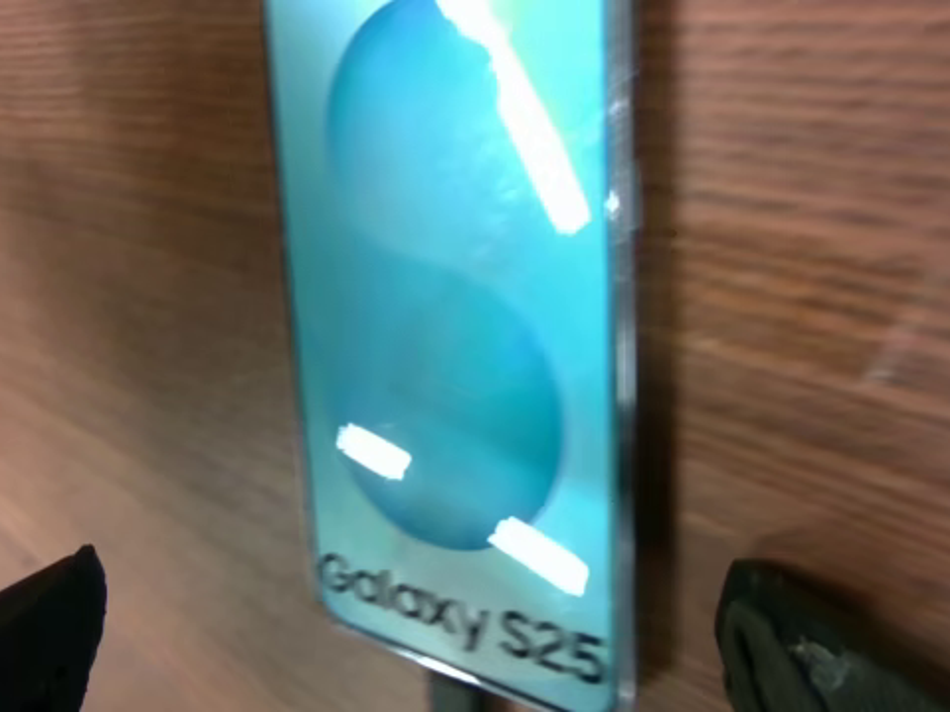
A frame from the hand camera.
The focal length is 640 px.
Tell me the horizontal and vertical moves to align the end effector with the phone at (460,206). In millimetres, please. A rough figure will do. Say it as you would aloud.
eight millimetres right / fifty millimetres up

How far ahead of the fingertips is the phone at (460,206), measured along the gripper's pointing direction, in millimetres? A rough figure will do. Say it as you would aloud.
thirty-two millimetres

